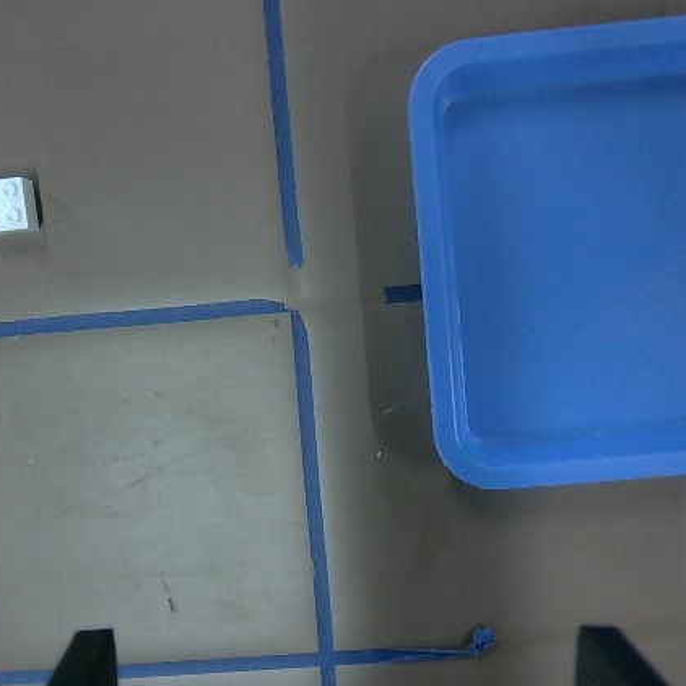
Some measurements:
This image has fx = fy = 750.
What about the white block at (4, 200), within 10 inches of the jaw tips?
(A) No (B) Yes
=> A
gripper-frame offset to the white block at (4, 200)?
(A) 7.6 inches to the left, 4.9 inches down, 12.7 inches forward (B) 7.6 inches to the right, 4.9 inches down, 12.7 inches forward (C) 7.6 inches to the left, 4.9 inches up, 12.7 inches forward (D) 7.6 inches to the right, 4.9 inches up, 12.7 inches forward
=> C
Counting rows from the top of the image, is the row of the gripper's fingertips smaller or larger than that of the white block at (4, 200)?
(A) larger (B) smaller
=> A
